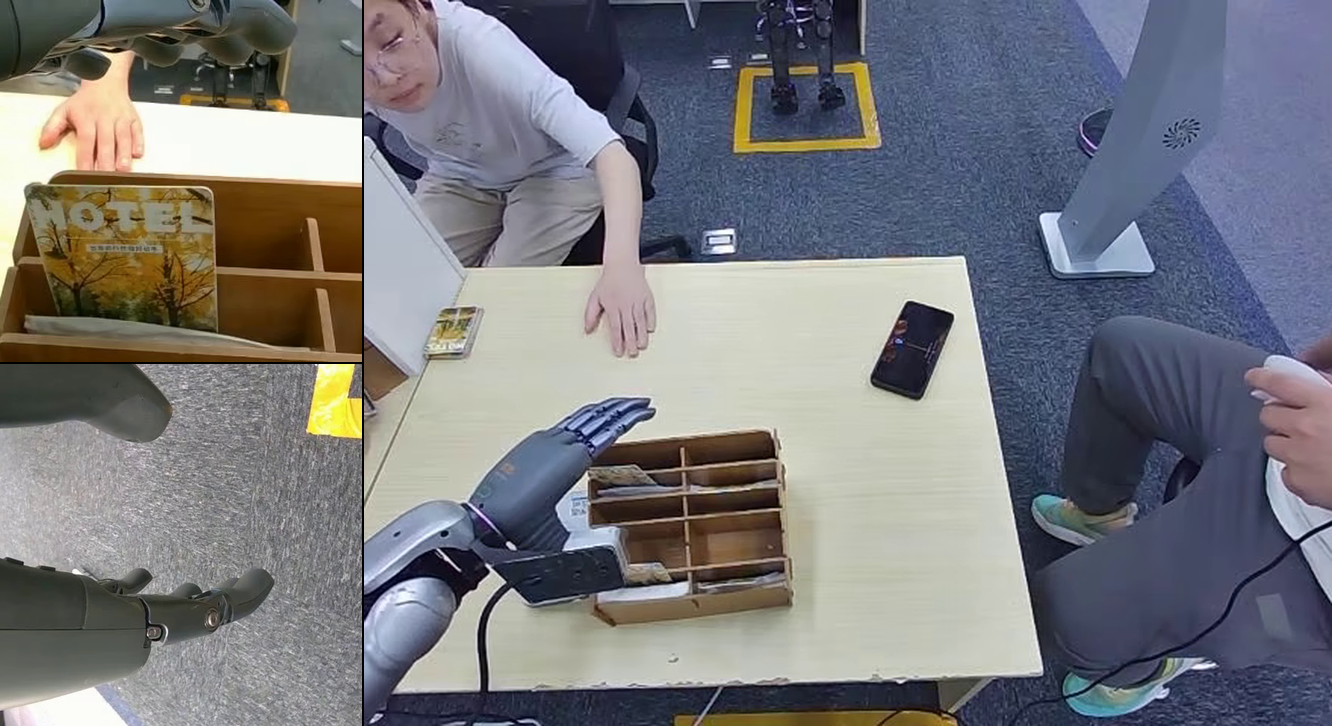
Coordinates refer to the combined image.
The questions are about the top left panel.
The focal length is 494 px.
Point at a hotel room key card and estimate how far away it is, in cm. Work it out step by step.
Location: (128, 254)
Edge pixels: (39, 249), (214, 259)
Apparent span = sqrt((214 - 39)**2 + (259 - 249)**2) = 175 px
Real span ~ 4.9 cm
Distance from the camera = focal length * real span / apparent span = 494 * 4.9 / 175 = 13.8 cm
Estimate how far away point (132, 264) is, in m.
0.139
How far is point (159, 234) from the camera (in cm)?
13.2
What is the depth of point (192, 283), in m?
0.141
